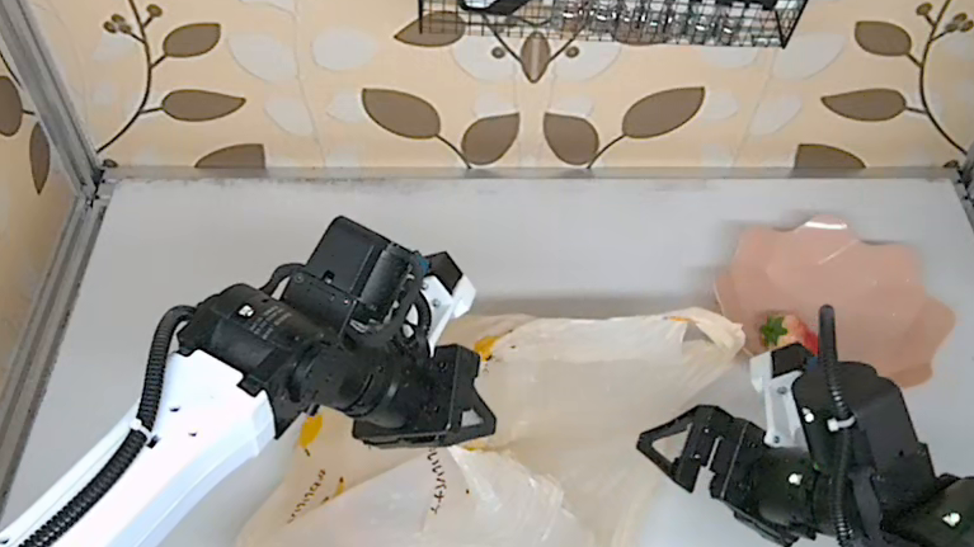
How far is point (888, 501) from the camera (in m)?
0.604
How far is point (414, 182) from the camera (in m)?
1.224
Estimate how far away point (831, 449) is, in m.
0.619
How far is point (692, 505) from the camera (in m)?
0.937
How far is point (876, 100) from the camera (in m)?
1.170
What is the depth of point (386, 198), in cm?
122.2
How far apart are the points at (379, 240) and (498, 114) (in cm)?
63.4
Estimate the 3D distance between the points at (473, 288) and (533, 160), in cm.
54.6
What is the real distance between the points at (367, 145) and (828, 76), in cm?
58.2
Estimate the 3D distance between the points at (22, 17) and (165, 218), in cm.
29.0
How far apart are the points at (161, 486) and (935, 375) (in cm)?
80.3
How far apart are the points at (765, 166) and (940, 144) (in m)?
0.224
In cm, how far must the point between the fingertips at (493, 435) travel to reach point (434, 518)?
8.1
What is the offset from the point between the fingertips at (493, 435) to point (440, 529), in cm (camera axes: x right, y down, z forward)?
-4.3, 7.6, 0.5
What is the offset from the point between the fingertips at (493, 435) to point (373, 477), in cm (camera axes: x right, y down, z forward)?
-9.8, 4.0, 2.8
